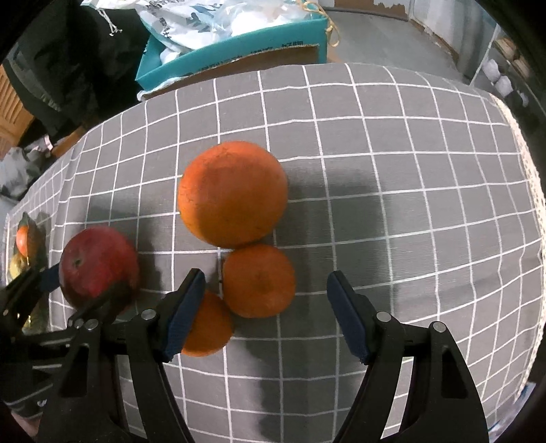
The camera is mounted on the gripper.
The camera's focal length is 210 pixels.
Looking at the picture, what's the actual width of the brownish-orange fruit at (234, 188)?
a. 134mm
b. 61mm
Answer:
b. 61mm
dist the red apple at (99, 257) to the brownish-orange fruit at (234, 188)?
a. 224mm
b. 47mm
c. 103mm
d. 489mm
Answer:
c. 103mm
